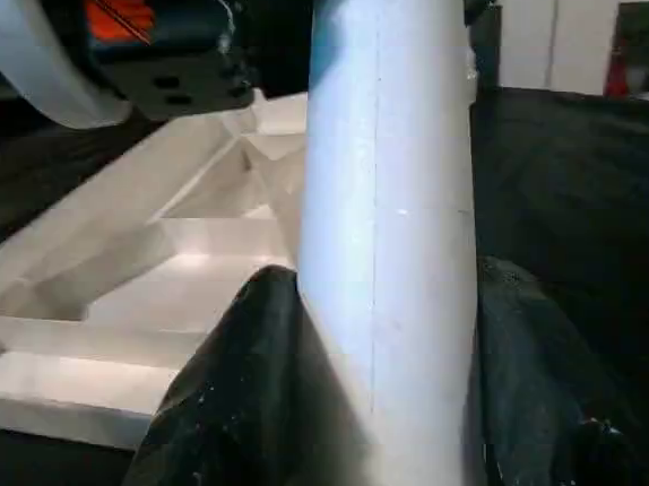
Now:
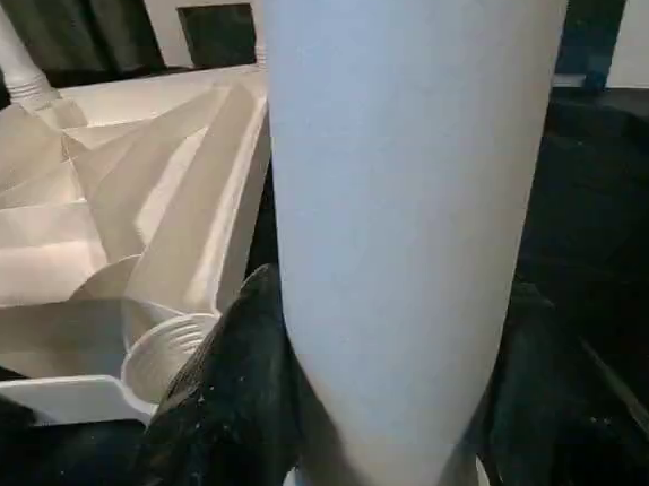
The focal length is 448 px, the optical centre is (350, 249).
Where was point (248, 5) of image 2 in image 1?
hidden
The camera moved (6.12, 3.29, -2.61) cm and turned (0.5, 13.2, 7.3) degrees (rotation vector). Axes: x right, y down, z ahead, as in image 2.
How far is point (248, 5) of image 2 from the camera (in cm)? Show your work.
Match in image 1: hidden, so can't triangulate
Depth by eye ≈ 76.8 cm
